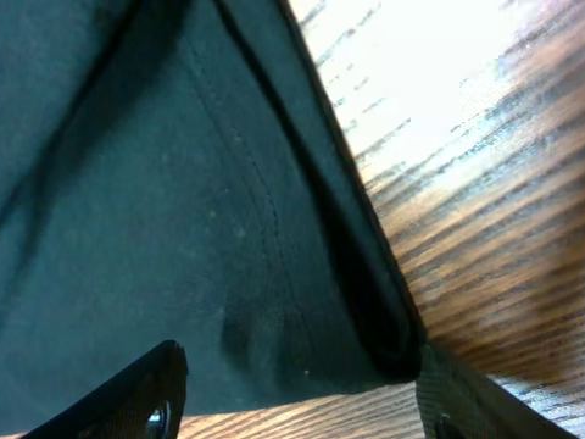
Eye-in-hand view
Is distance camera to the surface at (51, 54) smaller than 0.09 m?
Nope

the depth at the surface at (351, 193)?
Approximately 0.093 m

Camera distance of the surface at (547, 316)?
Approximately 0.082 m

